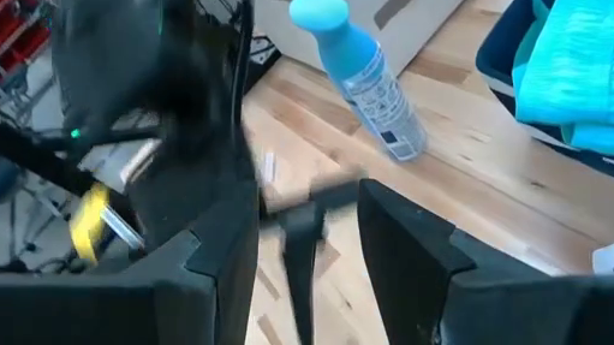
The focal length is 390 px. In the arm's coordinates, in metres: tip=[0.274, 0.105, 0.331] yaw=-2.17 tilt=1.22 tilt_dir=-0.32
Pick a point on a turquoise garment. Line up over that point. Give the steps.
Turquoise garment: at (582, 85)
Where the gripper would land: below the image
Error right in the image ≈ 0.113 m
Error up in the image ≈ 0.128 m
Image right, in the arm's axes = (cos(yaw), sin(yaw)) = (cos(-2.17), sin(-2.17)) = (-0.564, -0.826)
Image up, in the arm's axes = (-sin(yaw), cos(yaw)) = (0.826, -0.564)
Move = error right × image right + error up × image up = 0.113 × (-0.564, -0.826) + 0.128 × (0.826, -0.564) = (0.042, -0.166) m
Target = tip + move = (0.274, 0.105) + (0.042, -0.166) = (0.316, -0.061) m
Length of the move = √(0.042² + (-0.166)²) = 0.171 m
Lined up before moving (within 0.02 m)? 0.171 ≥ 0.02, so no
